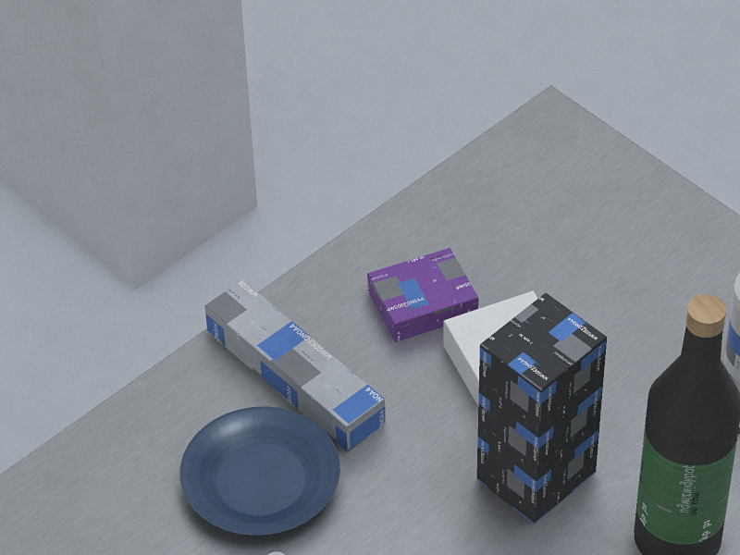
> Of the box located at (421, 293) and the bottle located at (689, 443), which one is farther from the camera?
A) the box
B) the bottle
A) the box
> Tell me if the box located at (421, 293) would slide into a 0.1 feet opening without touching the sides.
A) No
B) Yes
A) No
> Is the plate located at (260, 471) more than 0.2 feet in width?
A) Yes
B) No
A) Yes
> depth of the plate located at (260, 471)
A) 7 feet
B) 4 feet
A) 7 feet
